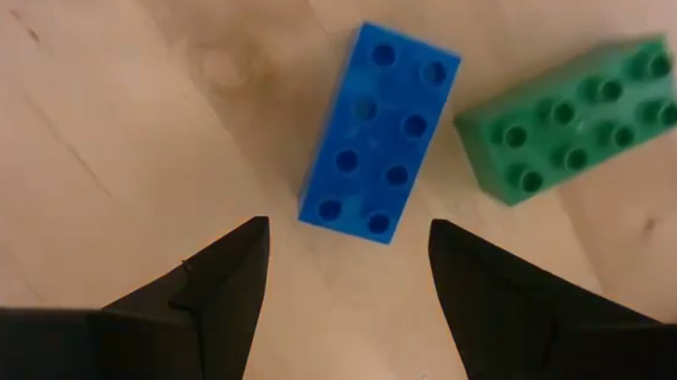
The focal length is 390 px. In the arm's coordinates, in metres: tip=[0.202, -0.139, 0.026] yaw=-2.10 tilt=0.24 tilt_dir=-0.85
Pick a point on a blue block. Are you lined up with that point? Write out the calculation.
Blue block: pixel (381, 131)
Going straight down, the gripper lands at: (344, 222)
Error right in the picture ≈ 0.011 m
Error up in the picture ≈ 0.029 m
Picture right, in the arm's axes = (cos(yaw), sin(yaw)) = (cos(-2.10), sin(-2.10)) = (-0.505, -0.863)
Picture up, in the arm's axes = (-sin(yaw), cos(yaw)) = (0.863, -0.505)
Move = error right × picture right + error up × picture up = 0.011 × (-0.505, -0.863) + 0.029 × (0.863, -0.505) = (0.019, -0.024) m
Goal = tip + move = (0.202, -0.139) + (0.019, -0.024) = (0.221, -0.163) m
Distance to move = √(0.019² + (-0.024)²) = 0.031 m
Lined up (within 0.02 m)? 0.031 ≥ 0.02, so no
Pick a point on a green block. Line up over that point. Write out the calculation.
Green block: pixel (570, 118)
Going straight down, the gripper lands at: (344, 222)
Error right in the picture ≈ 0.075 m
Error up in the picture ≈ 0.032 m
Picture right, in the arm's axes = (cos(yaw), sin(yaw)) = (cos(-2.10), sin(-2.10)) = (-0.505, -0.863)
Picture up, in the arm's axes = (-sin(yaw), cos(yaw)) = (0.863, -0.505)
Move = error right × picture right + error up × picture up = 0.075 × (-0.505, -0.863) + 0.032 × (0.863, -0.505) = (-0.010, -0.081) m
Goal = tip + move = (0.202, -0.139) + (-0.010, -0.081) = (0.192, -0.220) m
Distance to move = √((-0.010)² + (-0.081)²) = 0.082 m
Lined up before moving (within 0.02 m)? 0.082 ≥ 0.02, so no
